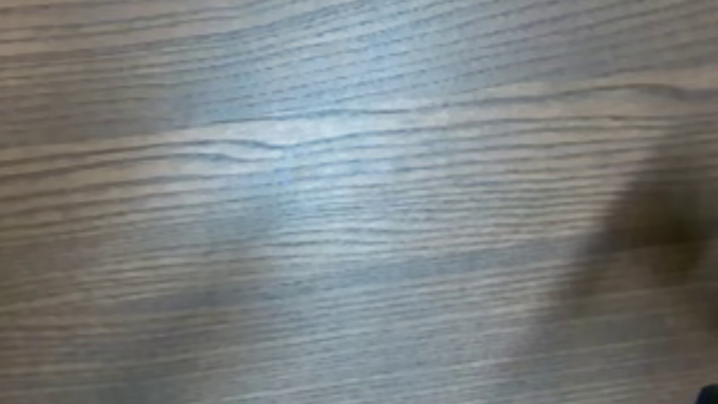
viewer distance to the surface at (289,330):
33.7 centimeters
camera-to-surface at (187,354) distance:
32.7 centimeters
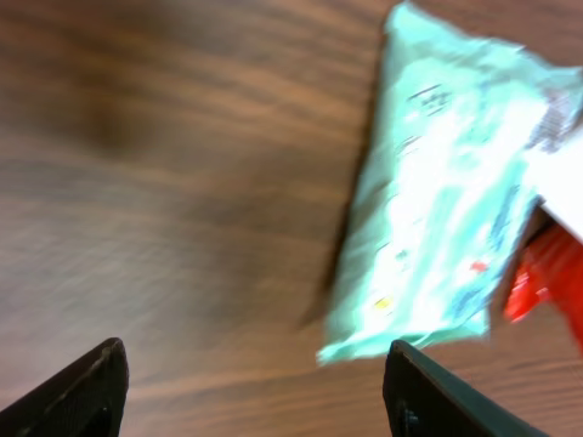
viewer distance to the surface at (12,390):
14.5 centimeters
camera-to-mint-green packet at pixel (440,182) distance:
15.9 centimeters
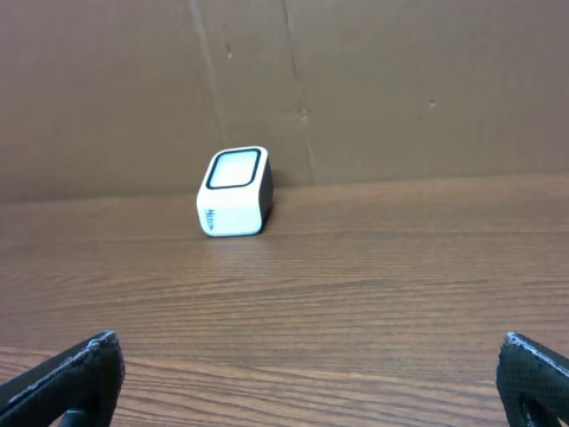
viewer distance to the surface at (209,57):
61.0 centimeters
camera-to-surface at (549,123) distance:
50.7 centimeters
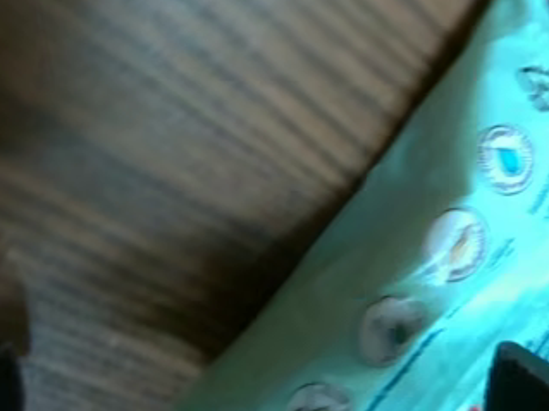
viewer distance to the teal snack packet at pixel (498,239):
10.5 centimeters
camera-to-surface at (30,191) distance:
9.5 centimeters
